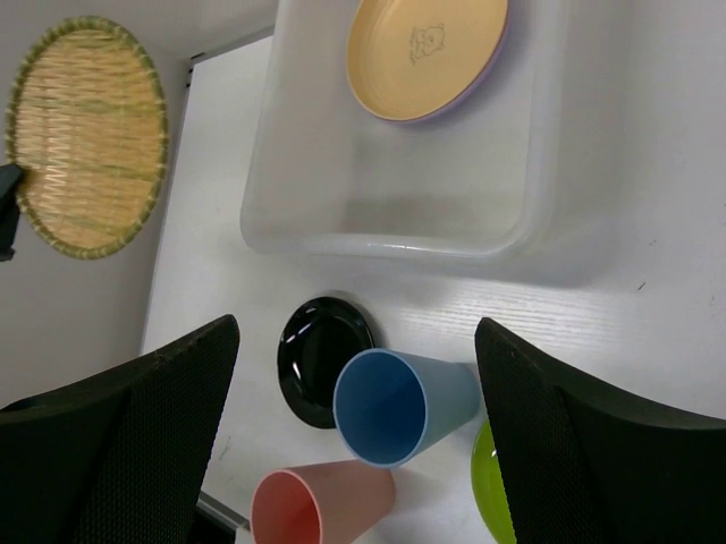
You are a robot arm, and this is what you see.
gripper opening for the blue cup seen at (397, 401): 4 inches
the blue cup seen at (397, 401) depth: 16 inches
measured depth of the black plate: 21 inches
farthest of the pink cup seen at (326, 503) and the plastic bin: the plastic bin
